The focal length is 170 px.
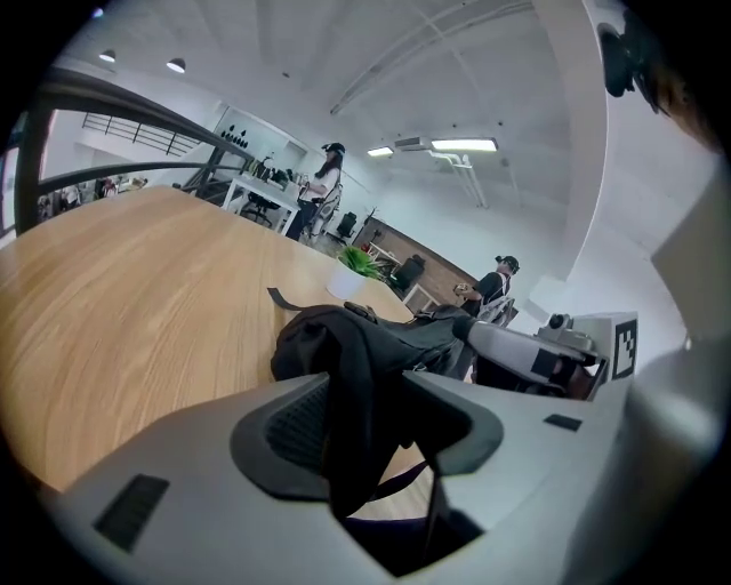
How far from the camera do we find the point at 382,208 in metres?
5.147

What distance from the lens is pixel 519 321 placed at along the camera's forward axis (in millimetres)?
2005

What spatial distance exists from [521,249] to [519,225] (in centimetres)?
47.6

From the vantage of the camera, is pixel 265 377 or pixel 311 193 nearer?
pixel 265 377

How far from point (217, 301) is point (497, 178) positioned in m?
3.967

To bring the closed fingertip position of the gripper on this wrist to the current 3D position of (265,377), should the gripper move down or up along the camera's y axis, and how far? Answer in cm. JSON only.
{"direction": "down", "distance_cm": 5.7}

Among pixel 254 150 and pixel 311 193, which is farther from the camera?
pixel 254 150

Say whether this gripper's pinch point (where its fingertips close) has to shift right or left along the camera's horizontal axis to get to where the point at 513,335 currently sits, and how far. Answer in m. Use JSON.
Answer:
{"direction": "right", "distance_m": 0.101}

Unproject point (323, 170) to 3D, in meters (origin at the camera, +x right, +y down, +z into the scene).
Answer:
(-0.483, -1.363, 1.707)

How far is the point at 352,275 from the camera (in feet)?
1.511

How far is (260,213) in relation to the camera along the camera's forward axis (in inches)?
113.80

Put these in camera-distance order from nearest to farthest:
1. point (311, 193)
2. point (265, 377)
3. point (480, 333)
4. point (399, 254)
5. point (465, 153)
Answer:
point (480, 333)
point (265, 377)
point (311, 193)
point (465, 153)
point (399, 254)

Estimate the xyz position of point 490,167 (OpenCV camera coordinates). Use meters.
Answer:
(2.201, -2.179, 2.269)

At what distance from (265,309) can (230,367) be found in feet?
0.442

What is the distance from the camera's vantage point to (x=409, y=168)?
440.6 cm

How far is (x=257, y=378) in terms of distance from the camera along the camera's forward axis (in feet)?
0.581

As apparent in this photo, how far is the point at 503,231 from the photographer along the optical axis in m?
2.576

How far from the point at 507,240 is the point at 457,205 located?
1.413 metres

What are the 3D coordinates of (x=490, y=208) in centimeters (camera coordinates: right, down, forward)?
(246.8, -162.5, 280.0)

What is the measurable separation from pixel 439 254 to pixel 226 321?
148.18 inches

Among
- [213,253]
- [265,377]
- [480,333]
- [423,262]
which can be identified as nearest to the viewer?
[480,333]

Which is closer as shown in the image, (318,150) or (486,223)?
(486,223)

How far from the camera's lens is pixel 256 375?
0.180 meters

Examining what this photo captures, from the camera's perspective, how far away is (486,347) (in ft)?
0.371

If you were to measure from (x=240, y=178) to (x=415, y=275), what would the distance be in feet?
10.908

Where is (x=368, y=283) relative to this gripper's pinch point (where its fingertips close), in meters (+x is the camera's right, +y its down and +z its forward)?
(0.002, -0.083, 0.710)

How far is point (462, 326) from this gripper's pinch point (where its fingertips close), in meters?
0.081
